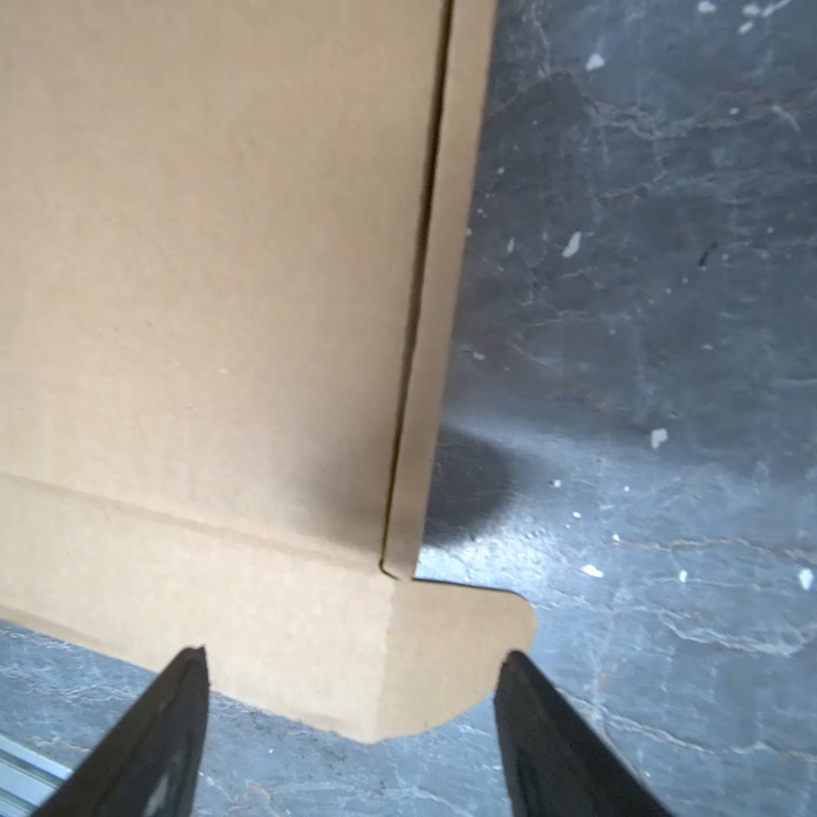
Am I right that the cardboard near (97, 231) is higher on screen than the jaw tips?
yes
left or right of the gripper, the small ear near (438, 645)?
right
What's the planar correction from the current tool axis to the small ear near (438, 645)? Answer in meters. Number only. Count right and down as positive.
[0.023, 0.030]
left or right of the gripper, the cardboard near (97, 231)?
left
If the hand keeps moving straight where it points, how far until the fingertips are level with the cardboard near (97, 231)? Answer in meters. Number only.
0.068
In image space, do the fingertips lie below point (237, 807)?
no
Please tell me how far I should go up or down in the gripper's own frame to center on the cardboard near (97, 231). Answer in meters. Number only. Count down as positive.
-0.073
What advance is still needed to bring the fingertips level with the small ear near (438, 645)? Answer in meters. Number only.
0.029
